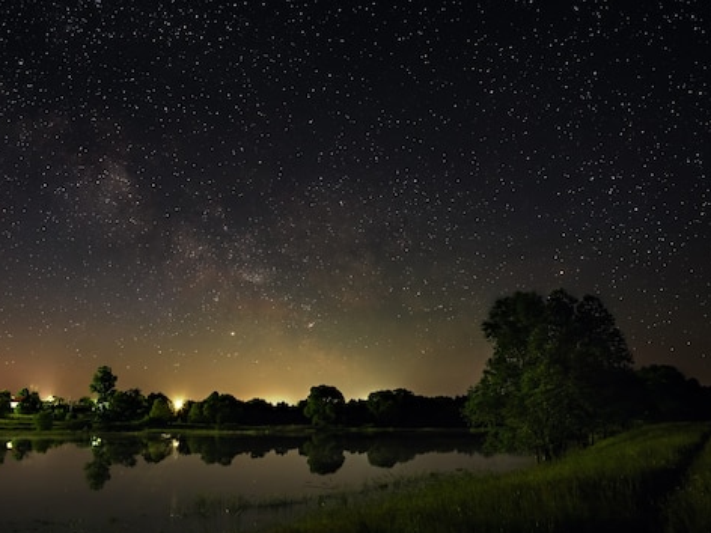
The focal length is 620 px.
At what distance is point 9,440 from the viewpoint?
6571 cm

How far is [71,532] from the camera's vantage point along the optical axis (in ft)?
64.7

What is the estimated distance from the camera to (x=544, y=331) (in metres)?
39.9

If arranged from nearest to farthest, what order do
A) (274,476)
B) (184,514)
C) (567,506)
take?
(567,506) → (184,514) → (274,476)

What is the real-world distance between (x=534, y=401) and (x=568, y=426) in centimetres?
364

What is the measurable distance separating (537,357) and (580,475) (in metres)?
19.7

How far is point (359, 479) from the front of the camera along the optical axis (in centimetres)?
3717

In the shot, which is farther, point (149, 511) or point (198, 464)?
point (198, 464)

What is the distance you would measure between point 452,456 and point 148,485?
103ft

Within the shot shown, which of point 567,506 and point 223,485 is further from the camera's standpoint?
point 223,485

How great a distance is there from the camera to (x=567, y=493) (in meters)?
15.2

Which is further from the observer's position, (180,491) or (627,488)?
(180,491)

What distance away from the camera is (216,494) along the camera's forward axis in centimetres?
2874

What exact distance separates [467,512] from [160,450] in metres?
47.6

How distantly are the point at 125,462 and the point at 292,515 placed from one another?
82.8 ft

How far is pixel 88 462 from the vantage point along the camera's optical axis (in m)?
42.7

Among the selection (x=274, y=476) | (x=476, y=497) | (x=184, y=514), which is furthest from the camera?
(x=274, y=476)

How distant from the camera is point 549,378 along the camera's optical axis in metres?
36.4

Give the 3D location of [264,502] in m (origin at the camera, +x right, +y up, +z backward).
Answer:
(-3.91, -10.11, -26.51)

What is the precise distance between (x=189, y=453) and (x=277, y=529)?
40880mm

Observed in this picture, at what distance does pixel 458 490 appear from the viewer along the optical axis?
873 inches

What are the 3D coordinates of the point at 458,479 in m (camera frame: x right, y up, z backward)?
(5.21, -10.82, -31.78)

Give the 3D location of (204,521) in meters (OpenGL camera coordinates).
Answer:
(-5.29, -8.92, -21.52)
